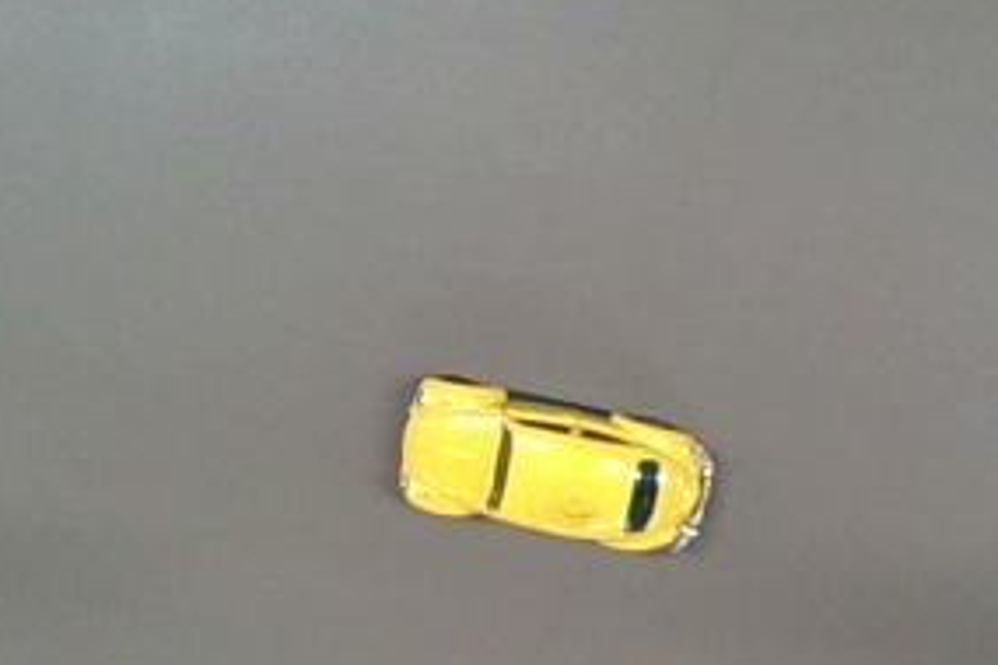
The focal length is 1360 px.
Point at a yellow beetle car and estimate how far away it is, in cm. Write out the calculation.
Pixel: (530, 460)
Edge pixels: (403, 437), (705, 497)
Span in the image = √((705 − 403)² + (497 − 437)²) = 308 px
Real span ≈ 10.7 cm
Distance from the camera = focal length × real span / span in the image = 1360 × 10.7 / 308 = 47.2 cm
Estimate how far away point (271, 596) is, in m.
0.506
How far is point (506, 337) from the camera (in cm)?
48.8
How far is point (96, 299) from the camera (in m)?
0.487
